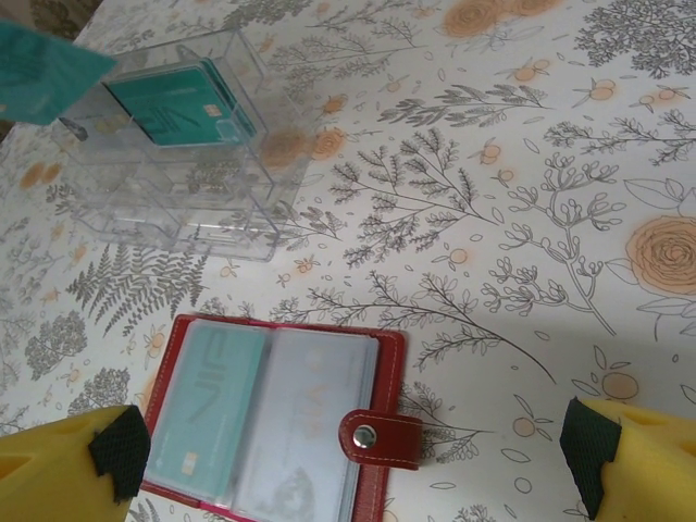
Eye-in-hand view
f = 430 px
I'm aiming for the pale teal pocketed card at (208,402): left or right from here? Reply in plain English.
The side of the gripper that the pale teal pocketed card at (208,402) is on is the left.
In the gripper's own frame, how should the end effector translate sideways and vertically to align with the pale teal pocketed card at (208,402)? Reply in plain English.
Aligning the claw with the pale teal pocketed card at (208,402) in the end effector's frame takes 0.082 m to the left and 0.104 m down.
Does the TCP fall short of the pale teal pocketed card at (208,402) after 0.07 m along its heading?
yes
